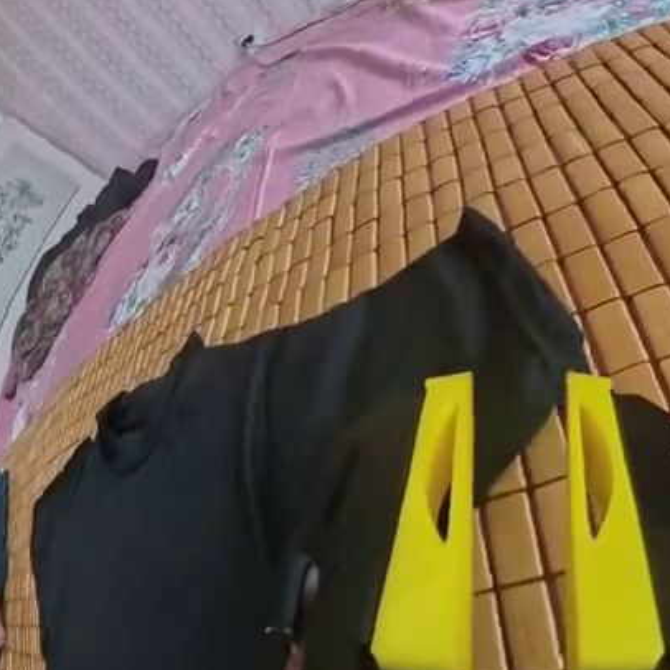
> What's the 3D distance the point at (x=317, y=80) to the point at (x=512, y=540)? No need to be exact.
~854 mm
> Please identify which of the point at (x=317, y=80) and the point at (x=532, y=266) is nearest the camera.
The point at (x=532, y=266).
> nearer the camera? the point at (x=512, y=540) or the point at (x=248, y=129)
The point at (x=512, y=540) is closer to the camera.
